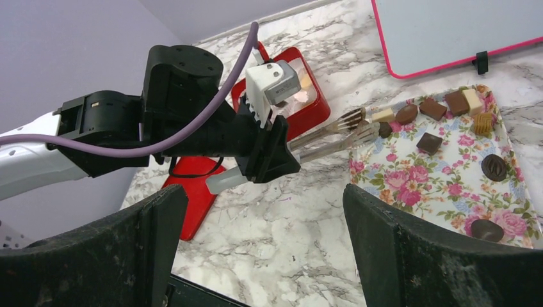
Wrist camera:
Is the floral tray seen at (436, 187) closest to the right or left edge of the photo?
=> right
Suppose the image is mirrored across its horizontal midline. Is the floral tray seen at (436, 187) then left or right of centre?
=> right
